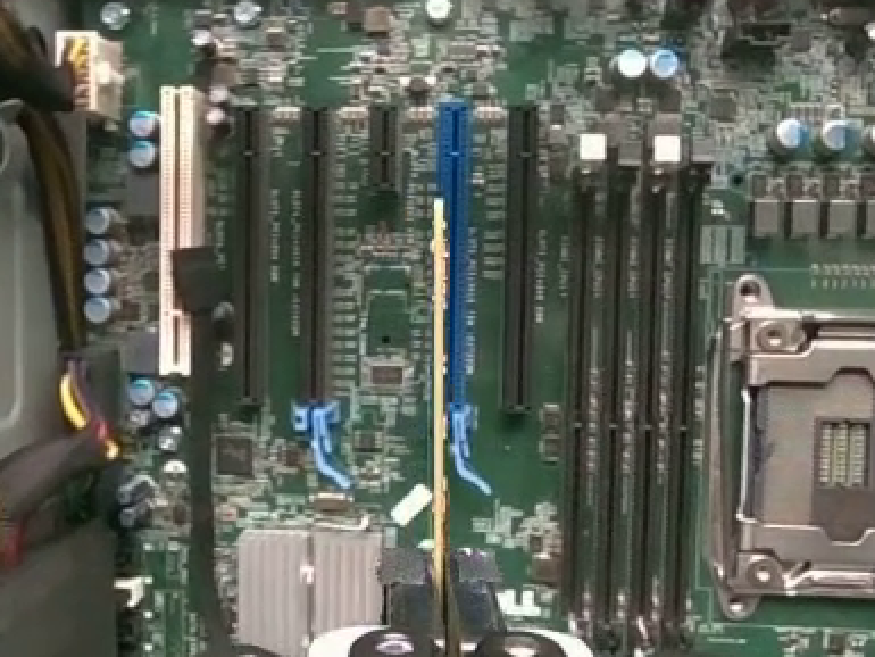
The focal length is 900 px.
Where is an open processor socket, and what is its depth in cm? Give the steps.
Position in the image: (848, 442)
Opposite edges: (840, 595), (850, 311)
Apparent size = sqrt((850 - 840)**2 + (595 - 311)**2) = 284 px
Real size ~ 8.4 cm
Distance from the camera = focal length * real size / apparent size = 900 * 8.4 / 284 = 26.6 cm
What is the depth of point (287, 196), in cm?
27.6
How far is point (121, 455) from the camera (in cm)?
28.5
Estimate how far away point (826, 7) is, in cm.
25.8
